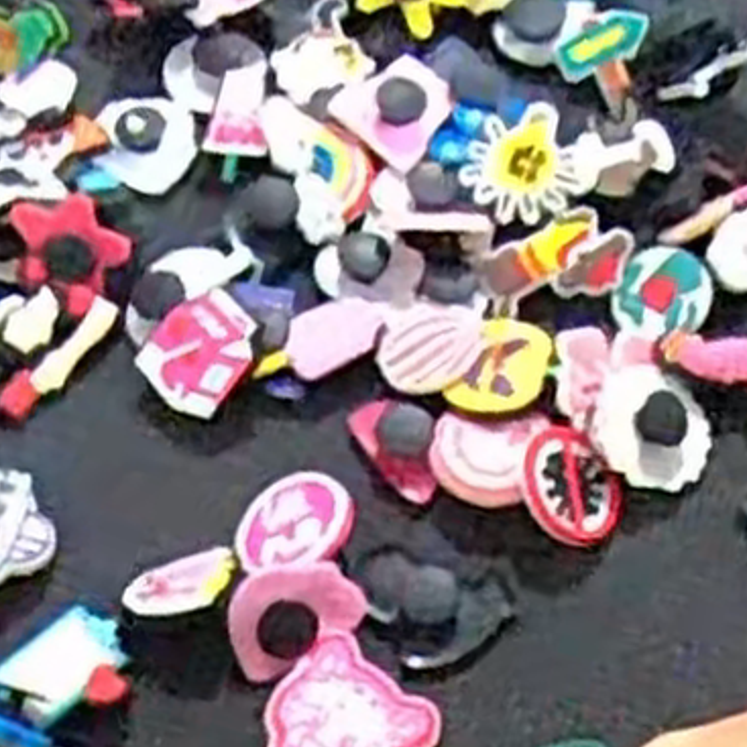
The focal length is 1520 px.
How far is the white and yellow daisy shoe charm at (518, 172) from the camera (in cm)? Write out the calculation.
Opposite edges: (495, 118), (531, 227)
Actual size: about 2.5 cm
Size in the image = sqrt((531 - 495)^2 + (227 - 118)^2) = 115 px
Depth = focal length * actual size / size in the image = 1520 * 2.5 / 115 = 33.0 cm
